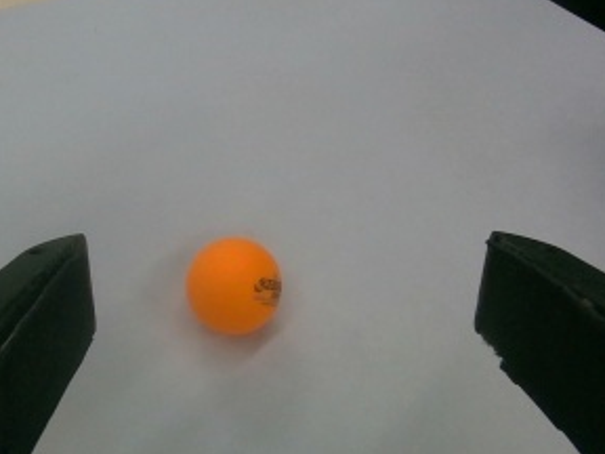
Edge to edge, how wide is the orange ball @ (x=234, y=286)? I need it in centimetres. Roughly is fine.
4cm

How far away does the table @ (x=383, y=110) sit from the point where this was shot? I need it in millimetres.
305mm

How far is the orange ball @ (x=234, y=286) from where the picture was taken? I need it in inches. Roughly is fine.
7in

